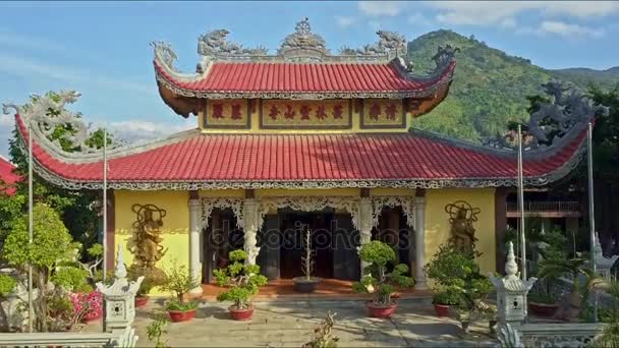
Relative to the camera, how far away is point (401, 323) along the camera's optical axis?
10.3 metres

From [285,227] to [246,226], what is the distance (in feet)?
10.6

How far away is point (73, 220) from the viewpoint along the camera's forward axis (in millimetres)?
20422

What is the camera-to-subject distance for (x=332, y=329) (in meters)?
9.80

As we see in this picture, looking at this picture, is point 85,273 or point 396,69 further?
point 396,69

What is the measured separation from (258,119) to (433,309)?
652 cm

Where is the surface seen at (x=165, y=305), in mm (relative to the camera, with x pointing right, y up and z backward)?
(-3042, -2784, -11039)

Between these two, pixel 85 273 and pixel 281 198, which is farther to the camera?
pixel 281 198

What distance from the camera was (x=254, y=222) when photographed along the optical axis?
12.8m

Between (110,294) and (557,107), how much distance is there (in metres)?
10.6

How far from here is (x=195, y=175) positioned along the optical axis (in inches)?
464

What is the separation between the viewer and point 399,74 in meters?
14.8

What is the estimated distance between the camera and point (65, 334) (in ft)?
26.3

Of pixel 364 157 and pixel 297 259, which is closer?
pixel 364 157

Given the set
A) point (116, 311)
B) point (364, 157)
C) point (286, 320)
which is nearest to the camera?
point (116, 311)

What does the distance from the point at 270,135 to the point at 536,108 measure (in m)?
15.5

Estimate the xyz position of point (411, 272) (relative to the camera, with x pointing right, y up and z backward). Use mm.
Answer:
(2693, -2586, -13758)

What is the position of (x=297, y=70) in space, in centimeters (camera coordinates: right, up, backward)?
(-34, 299, -1511)

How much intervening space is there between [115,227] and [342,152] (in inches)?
228

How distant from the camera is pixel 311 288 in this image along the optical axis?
1280 centimetres

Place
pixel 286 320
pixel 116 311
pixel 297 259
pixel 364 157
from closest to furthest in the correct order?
1. pixel 116 311
2. pixel 286 320
3. pixel 364 157
4. pixel 297 259

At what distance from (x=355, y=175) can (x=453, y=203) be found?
2.75 m

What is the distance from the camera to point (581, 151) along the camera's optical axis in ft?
38.6
